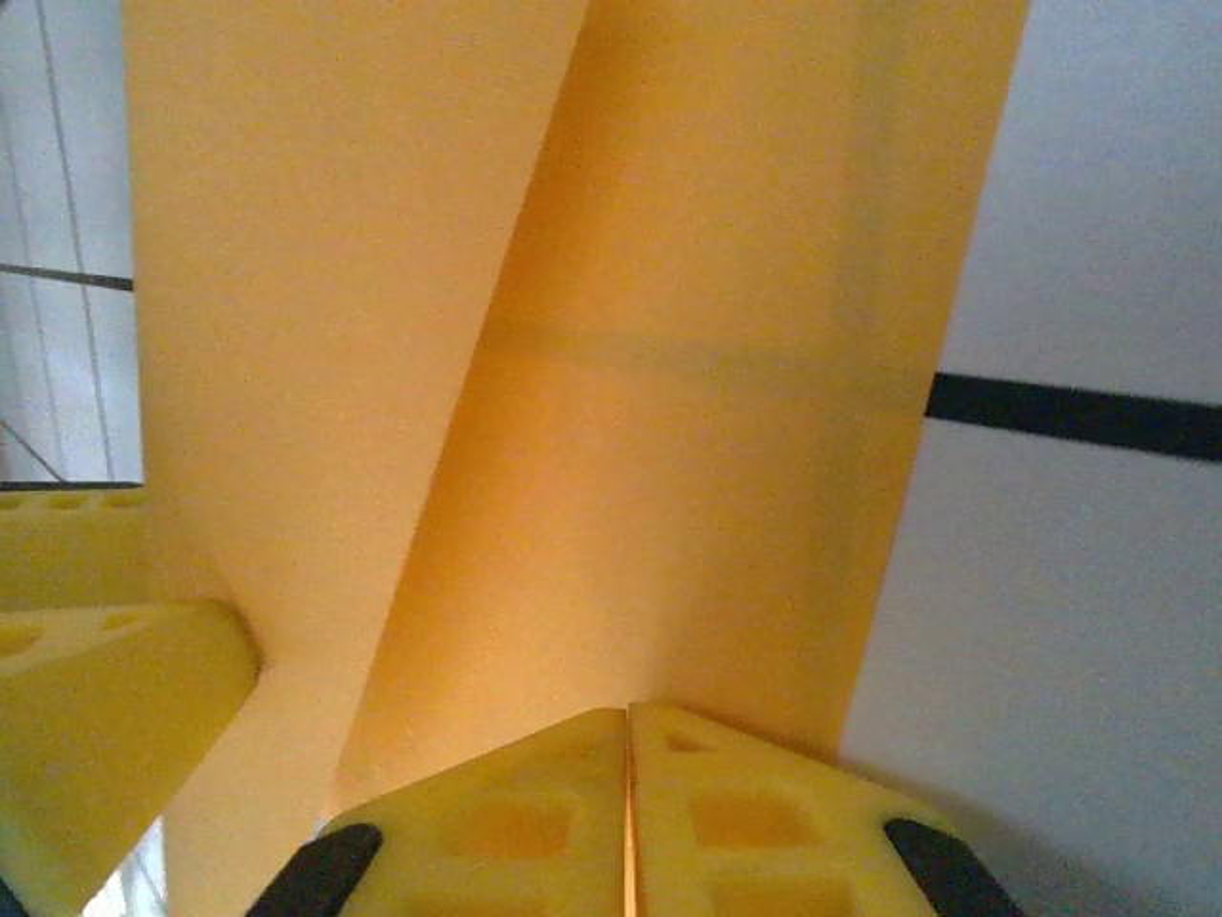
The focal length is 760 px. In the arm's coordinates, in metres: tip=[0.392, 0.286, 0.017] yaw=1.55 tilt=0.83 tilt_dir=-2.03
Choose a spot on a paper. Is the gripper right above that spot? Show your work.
Paper: pixel (728, 384)
Where the gripper would land: (649, 733)
Offset right in the image ≈ 0.014 m
Offset up in the image ≈ 0.044 m
Image right, in the arm's axes = (cos(yaw), sin(yaw)) = (cos(1.55), sin(1.55)) = (0.021, 1.000)
Image up, in the arm's axes = (-sin(yaw), cos(yaw)) = (-1.000, 0.021)
Move = offset right × image right + offset up × image up = 0.014 × (0.021, 1.000) + 0.044 × (-1.000, 0.021) = (-0.044, 0.015) m
Target = tip + move = (0.392, 0.286) + (-0.044, 0.015) = (0.348, 0.301) m
Length of the move = √((-0.044)² + 0.015²) = 0.046 m
Lined up (within 0.02 m)? 0.046 ≥ 0.02, so no
